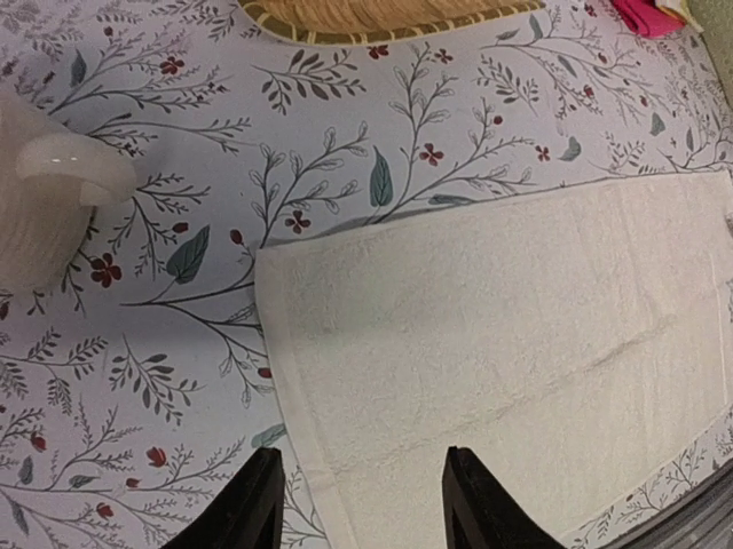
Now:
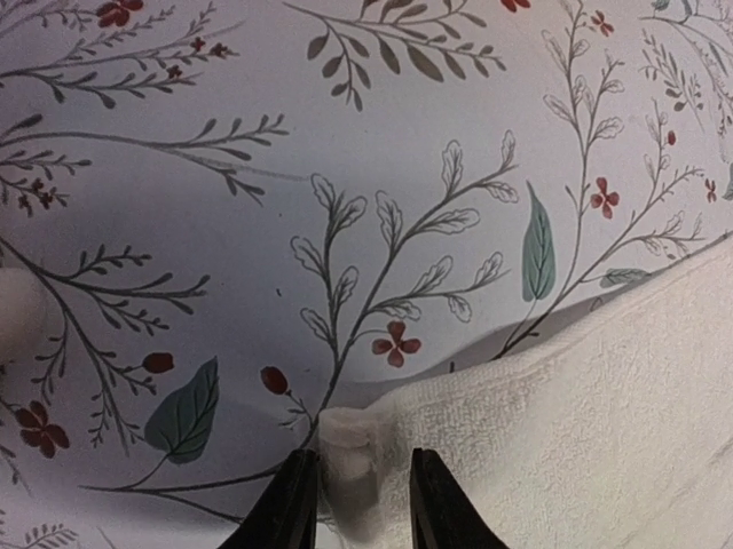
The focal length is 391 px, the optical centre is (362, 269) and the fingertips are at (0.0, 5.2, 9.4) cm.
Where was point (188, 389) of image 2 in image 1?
[193, 240]
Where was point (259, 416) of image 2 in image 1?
[226, 256]
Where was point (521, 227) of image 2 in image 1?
[369, 168]
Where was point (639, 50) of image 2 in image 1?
[475, 69]
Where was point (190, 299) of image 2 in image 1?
[200, 197]
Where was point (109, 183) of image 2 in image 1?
[166, 146]
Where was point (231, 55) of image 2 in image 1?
[226, 90]
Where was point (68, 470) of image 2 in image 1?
[115, 295]
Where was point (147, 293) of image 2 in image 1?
[180, 194]
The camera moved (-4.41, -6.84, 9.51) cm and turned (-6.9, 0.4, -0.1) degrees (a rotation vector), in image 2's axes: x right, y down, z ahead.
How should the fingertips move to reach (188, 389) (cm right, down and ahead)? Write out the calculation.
In image 1: (193, 240)
Lens distortion: too large to triangulate
Estimated depth ≈ 9.1 cm
Right of the camera ≈ -4.5 cm
Down from the camera ≈ 3.1 cm
From the fingertips = (right, down, depth) - fingertips = (-4.5, 3.1, 9.1) - (0.0, 5.2, 9.4) = (-4.5, -2.1, -0.3) cm
Between the fingers? no
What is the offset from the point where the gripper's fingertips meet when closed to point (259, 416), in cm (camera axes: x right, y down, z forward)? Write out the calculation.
In image 1: (226, 256)
Lens distortion: small
Corrected for the turn = (226, 256) rotated by (6.9, -0.4, 0.1) degrees = (221, 208)
Shift in y = 208 - 416 = -208 px
Pixels from centre = 208 - 269 = -61 px
Depth = (focal length · move down - pixels from centre · move ahead) / shift = (391 · (-6.84) - (-61) · 9.51) / (-208) = (-2674.44 - (-580.11)) / (-208) = -2094.33 / (-208) = 10.1 cm
Right of the camera ≈ -2.9 cm
Down from the camera ≈ 4.1 cm
From the fingertips = (right, down, depth) - fingertips = (-2.9, 4.1, 10.1) - (0.0, 5.2, 9.4) = (-2.9, -1.1, 0.7) cm
Between the fingers? maybe
